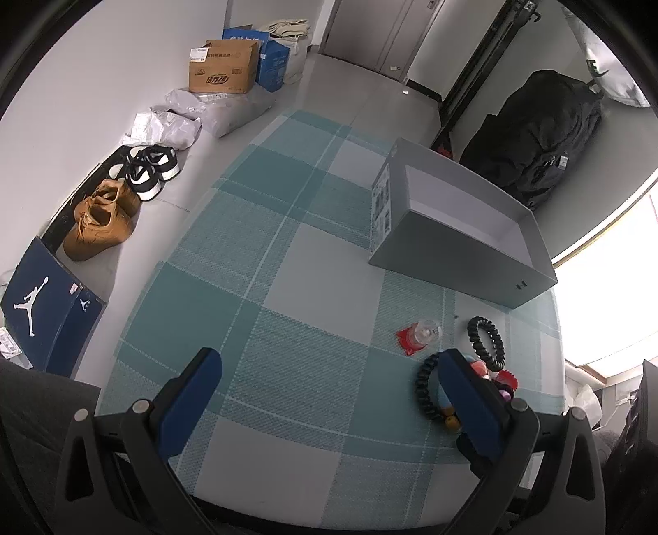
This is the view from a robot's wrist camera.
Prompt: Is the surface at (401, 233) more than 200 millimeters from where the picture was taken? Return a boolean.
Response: False

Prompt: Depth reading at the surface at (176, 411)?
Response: 63 millimeters.

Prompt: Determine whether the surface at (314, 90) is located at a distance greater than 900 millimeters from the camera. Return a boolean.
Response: True

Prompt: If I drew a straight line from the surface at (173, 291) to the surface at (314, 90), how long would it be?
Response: 1530 millimeters.

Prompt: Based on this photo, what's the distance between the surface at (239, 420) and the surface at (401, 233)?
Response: 148 millimeters.

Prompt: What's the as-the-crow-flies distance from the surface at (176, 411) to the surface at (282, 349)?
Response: 85 millimeters.

